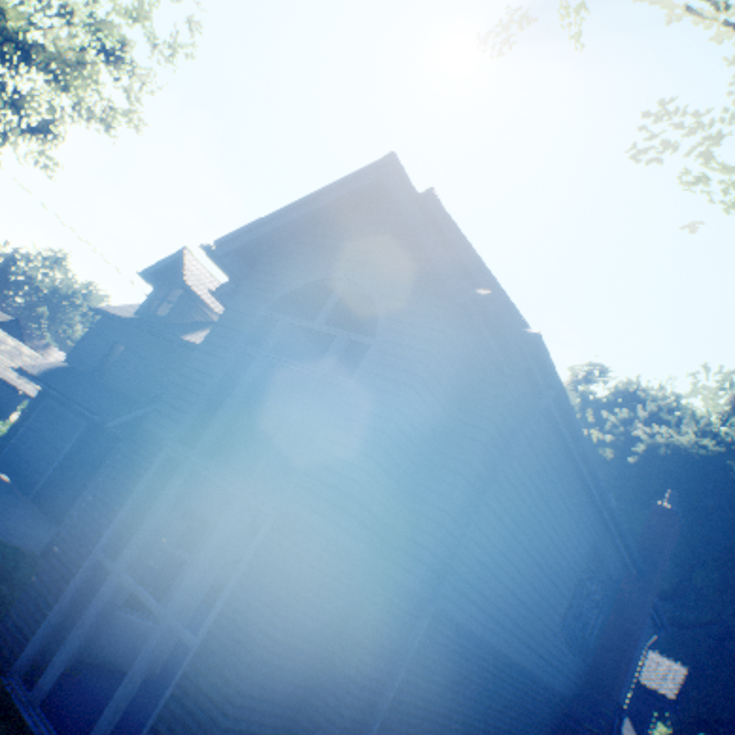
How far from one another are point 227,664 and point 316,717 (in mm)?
1286

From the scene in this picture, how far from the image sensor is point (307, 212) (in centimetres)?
955

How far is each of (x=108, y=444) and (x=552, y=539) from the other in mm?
14623

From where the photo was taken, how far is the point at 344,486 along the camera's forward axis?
23.3 feet

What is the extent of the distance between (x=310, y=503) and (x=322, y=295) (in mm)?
3787

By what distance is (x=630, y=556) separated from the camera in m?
13.9

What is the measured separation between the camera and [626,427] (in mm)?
48608

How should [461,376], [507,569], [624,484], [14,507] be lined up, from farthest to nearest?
1. [624,484]
2. [14,507]
3. [507,569]
4. [461,376]

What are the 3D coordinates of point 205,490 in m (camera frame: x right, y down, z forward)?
(-2.98, 2.22, 11.11)

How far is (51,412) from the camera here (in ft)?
73.2

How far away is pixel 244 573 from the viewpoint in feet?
23.2

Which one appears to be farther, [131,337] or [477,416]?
[131,337]

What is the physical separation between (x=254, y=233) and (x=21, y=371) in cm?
1635

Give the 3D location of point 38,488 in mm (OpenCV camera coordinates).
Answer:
(-10967, 3993, 20073)

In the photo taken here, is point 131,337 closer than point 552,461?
No

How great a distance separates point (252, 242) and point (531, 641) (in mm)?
8554

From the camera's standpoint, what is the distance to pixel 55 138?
22.8m

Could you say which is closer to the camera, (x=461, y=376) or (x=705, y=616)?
(x=461, y=376)

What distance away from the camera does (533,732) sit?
12427mm

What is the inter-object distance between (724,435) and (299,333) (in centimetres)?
4302

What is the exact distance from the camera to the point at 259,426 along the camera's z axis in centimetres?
1177

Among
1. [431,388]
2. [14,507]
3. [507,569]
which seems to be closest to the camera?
[431,388]

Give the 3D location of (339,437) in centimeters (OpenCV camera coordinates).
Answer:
(-36, 85, 751)
